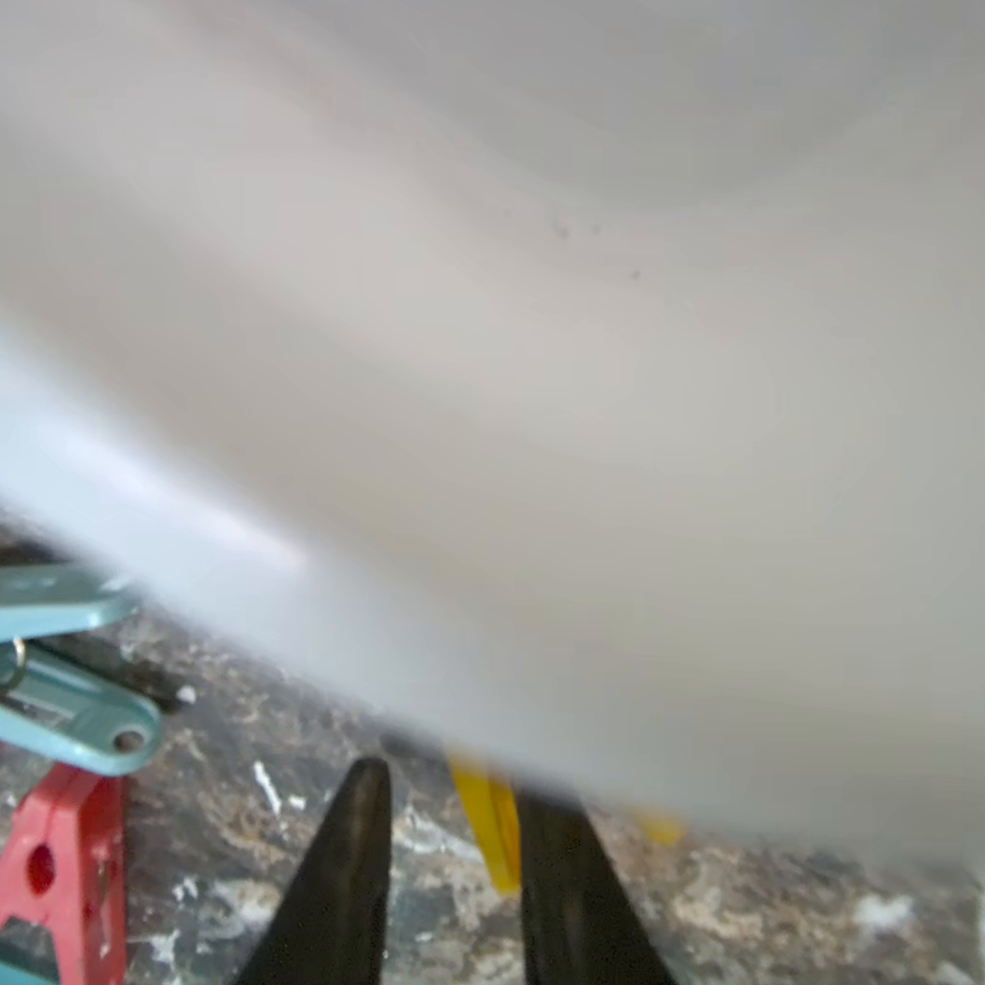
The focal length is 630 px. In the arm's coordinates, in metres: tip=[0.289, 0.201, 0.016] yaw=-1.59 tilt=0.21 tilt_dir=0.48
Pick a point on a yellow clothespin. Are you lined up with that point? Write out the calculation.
Yellow clothespin: pixel (489, 832)
Where the gripper would land: (456, 790)
Offset right in the image ≈ 0.005 m
Offset up in the image ≈ -0.002 m
Image right, in the arm's axes = (cos(yaw), sin(yaw)) = (cos(-1.59), sin(-1.59)) = (-0.019, -1.000)
Image up, in the arm's axes = (-sin(yaw), cos(yaw)) = (1.000, -0.019)
Move = offset right · image right + offset up · image up = 0.005 · (-0.019, -1.000) + (-0.002) · (1.000, -0.019) = (-0.002, -0.005) m
Goal = tip + move = (0.289, 0.201) + (-0.002, -0.005) = (0.287, 0.196) m
Distance to move = √((-0.002)² + (-0.005)²) = 0.005 m
Lined up (within 0.02 m)? 0.005 < 0.02, so yes
